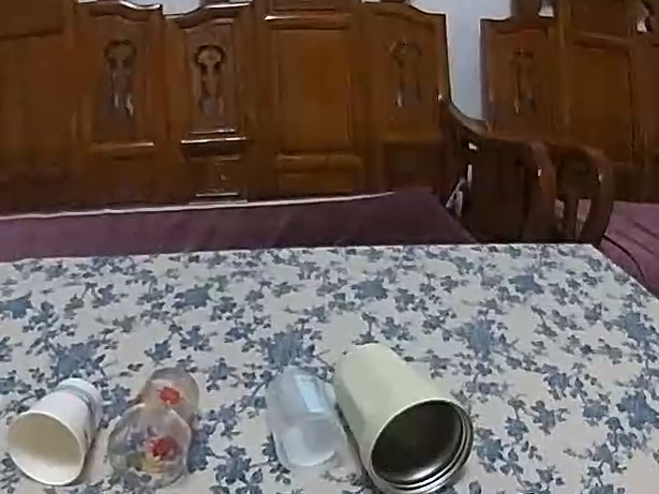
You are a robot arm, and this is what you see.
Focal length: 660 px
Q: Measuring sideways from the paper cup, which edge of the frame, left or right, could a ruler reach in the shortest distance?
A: left
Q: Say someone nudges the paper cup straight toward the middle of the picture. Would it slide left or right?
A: right
